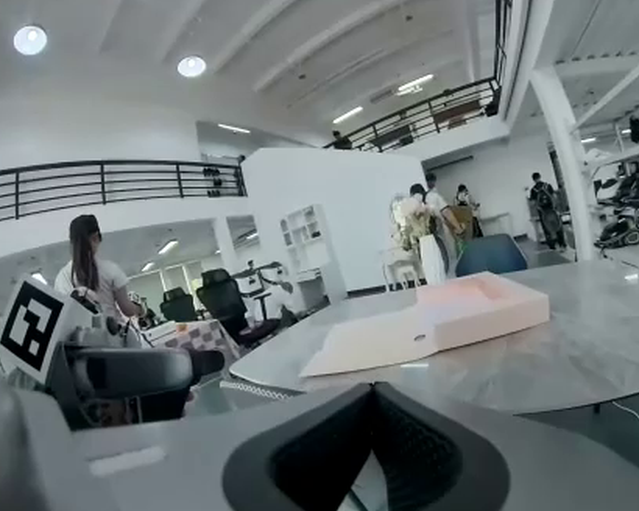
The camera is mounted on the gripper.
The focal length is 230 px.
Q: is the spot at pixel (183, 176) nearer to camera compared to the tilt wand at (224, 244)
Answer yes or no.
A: I don't see the tilt wand anywhere in the frame.
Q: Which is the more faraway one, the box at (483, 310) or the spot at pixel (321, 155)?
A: The spot at pixel (321, 155), by depth.
